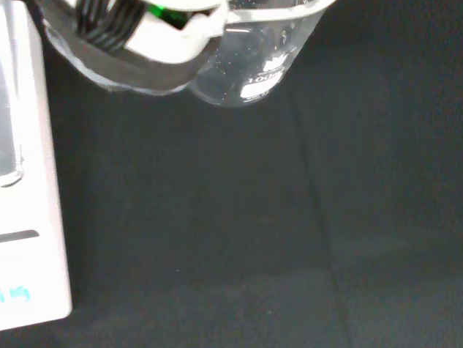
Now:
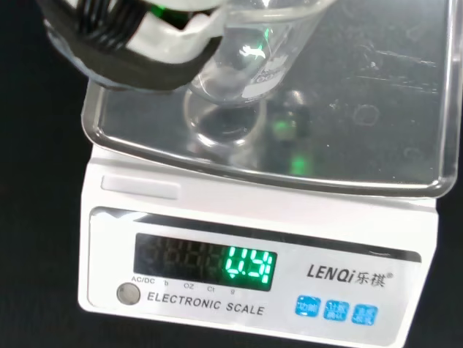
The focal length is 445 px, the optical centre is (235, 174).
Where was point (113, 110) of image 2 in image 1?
out of view
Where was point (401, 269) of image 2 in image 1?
[27, 247]
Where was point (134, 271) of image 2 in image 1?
out of view
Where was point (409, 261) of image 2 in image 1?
[31, 239]
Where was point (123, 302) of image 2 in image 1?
out of view
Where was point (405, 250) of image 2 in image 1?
[23, 231]
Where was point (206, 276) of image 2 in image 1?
out of view
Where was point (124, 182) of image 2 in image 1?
out of view
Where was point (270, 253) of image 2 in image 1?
out of view
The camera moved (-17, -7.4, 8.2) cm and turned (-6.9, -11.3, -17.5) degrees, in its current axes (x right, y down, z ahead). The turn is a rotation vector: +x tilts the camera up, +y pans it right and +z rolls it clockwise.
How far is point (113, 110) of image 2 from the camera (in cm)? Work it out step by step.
Match in image 1: out of view, so can't triangulate
Depth ≈ 22.4 cm
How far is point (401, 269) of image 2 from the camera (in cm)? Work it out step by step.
Match in image 1: (27, 247)
Lens distortion: small
Corrected for the turn = (27, 247) rotated by (6.9, 11.3, 17.5) degrees = (122, 142)
Disparity in x = 122 - 401 = -279 px
Pixels from centre = 122 - 235 = -113 px
Depth = (focal length × move right - pixels from centre × move ahead) / disparity = (445 × (-17) - (-113) × 8.2) / (-279) = (-7565 - (-926.6)) / (-279) = -6638.4 / (-279) = 23.8 cm
